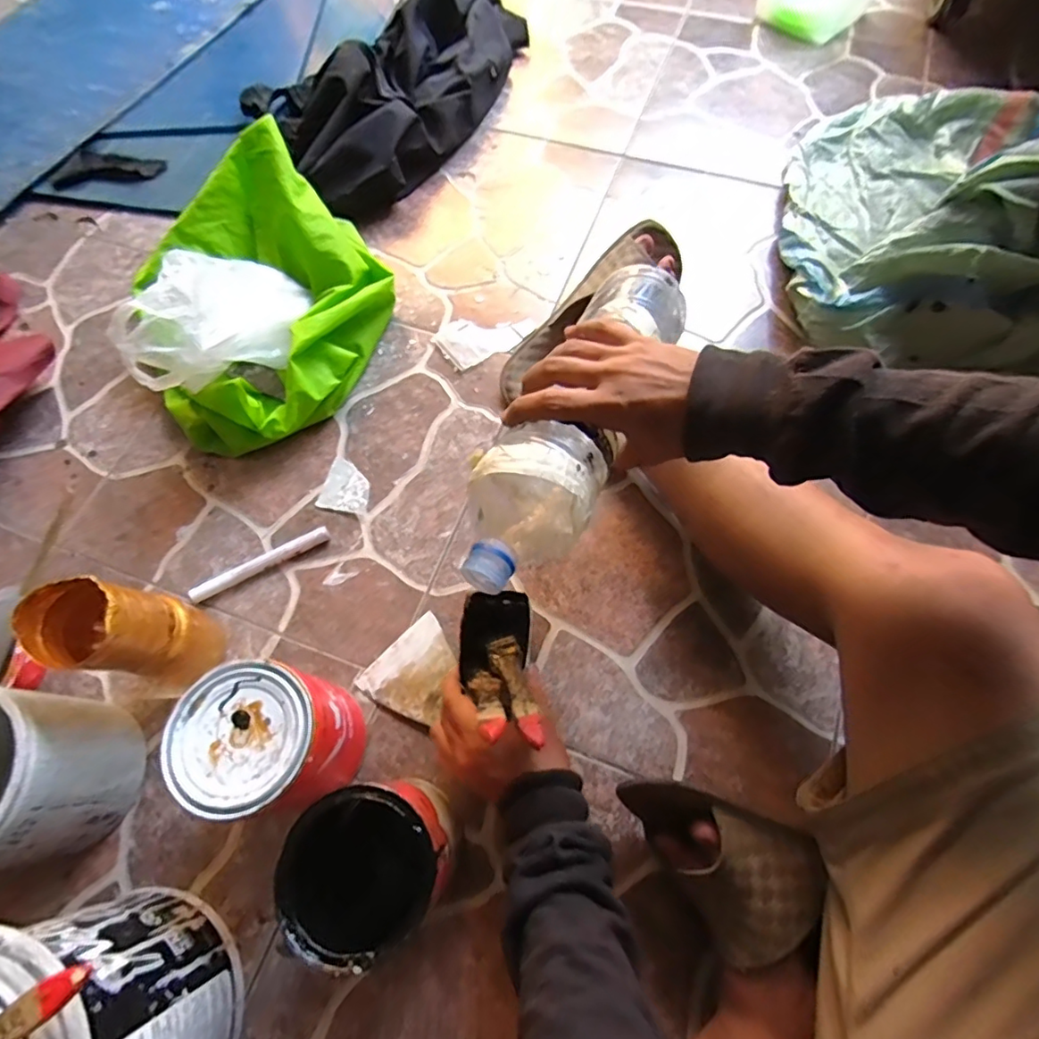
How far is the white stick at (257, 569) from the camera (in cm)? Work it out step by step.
Edge pixels: (187, 599), (328, 531)
Physical size: about 15.8 cm
Size in the image = sqrt((328 - 187)^2 + (599 - 531)^2) = 157 px
Focal length: about 550 px
Distance = focal length * physical size / size in the image = 550 * 15.8 / 157 = 55.4 cm
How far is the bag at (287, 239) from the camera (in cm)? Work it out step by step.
Edge pixels: (179, 215), (335, 413)
Physical size: about 28.5 cm
Size in the image = sqrt((335 - 179)^2 + (413 - 215)^2) = 252 px
Distance = focal length * physical size / size in the image = 550 * 28.5 / 252 = 62.2 cm
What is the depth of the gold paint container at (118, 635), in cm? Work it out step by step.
Edge pixels: (11, 613), (225, 655)
Physical size: about 18.3 cm
Size in the image = sqrt((225 - 11)^2 + (655 - 613)^2) = 218 px
Distance = focal length * physical size / size in the image = 550 * 18.3 / 218 = 46.2 cm
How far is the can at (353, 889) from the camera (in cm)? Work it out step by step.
Edge pixels: (359, 782), (359, 973)
Physical size: about 13.9 cm
Size in the image = 973 - 782 = 191 px
Distance = focal length * physical size / size in the image = 550 * 13.9 / 191 = 40.0 cm
